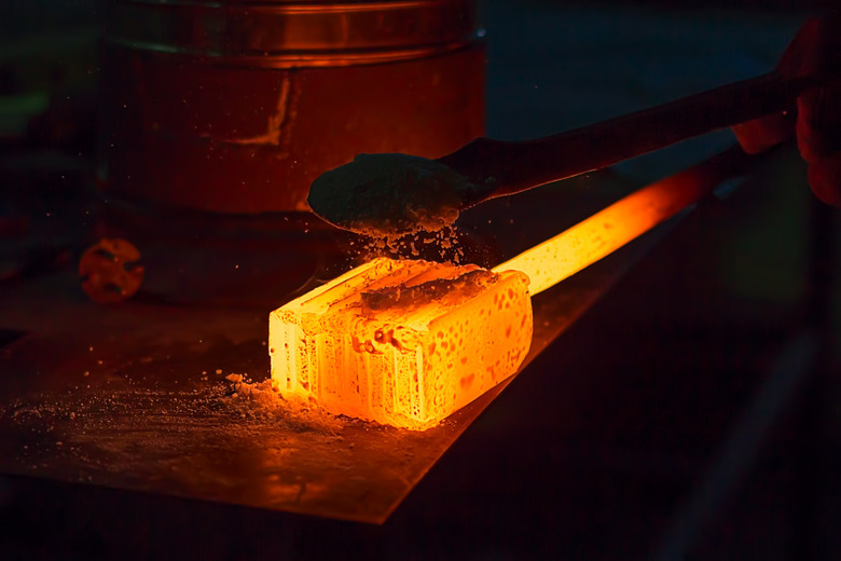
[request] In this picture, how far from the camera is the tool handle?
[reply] Approx. 69.3 centimeters
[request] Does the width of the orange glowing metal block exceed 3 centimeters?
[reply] Yep
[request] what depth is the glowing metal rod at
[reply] Approx. 79.0 centimeters
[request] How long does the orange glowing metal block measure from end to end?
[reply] Approx. 10.7 centimeters
